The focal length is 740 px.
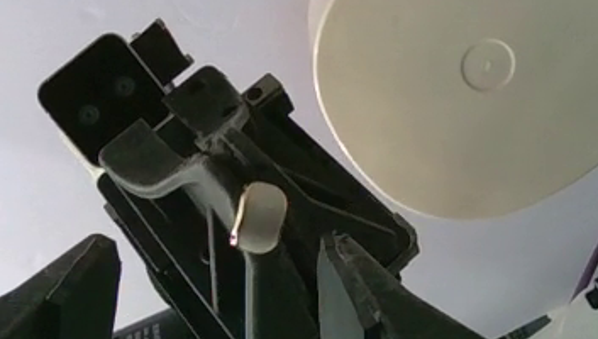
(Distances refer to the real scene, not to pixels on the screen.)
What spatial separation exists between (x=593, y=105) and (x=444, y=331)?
48.1cm

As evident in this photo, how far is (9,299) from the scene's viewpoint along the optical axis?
0.11 m

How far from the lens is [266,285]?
0.19m

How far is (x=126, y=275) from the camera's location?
785 millimetres

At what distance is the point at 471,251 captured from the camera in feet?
2.78

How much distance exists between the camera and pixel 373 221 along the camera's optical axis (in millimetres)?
227

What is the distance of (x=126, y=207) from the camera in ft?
0.84

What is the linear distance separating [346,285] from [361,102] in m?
0.42

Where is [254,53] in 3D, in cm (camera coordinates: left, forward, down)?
(4.6, 73.9, -11.7)

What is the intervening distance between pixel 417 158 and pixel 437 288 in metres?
0.36

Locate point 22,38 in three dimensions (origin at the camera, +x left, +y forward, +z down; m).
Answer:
(0.279, 0.722, -0.132)

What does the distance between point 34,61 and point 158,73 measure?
1.626 ft

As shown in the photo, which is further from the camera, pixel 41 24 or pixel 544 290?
pixel 544 290

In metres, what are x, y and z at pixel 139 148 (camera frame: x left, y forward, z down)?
(0.055, 0.249, -0.007)

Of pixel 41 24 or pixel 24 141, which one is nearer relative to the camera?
pixel 41 24

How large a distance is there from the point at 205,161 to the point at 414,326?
0.08 m

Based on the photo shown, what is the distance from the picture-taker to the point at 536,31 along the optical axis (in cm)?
51.2

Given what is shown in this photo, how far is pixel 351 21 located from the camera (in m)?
0.51

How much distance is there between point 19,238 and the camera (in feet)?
2.73

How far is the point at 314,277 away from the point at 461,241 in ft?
2.22

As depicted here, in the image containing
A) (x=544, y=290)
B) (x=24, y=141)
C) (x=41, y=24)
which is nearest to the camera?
(x=41, y=24)

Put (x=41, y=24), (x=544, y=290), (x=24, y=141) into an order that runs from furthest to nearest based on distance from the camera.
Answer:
(x=544, y=290), (x=24, y=141), (x=41, y=24)
